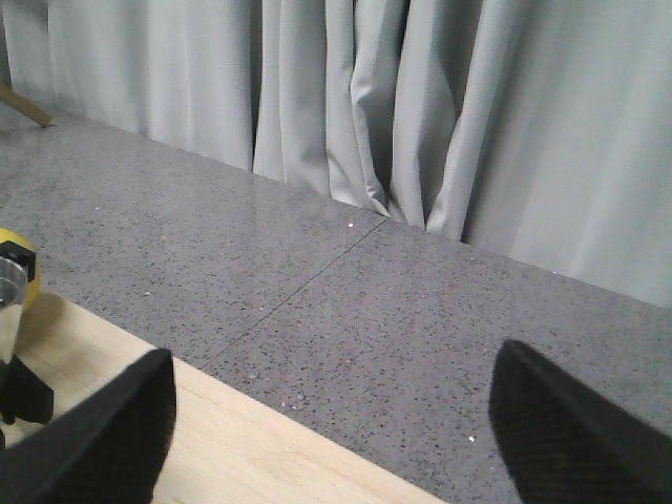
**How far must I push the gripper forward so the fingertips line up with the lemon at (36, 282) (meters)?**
The lemon at (36, 282) is 0.205 meters ahead.

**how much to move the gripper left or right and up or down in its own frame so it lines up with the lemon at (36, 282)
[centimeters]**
Shift 19.2 centimeters to the left and 7.1 centimeters down.

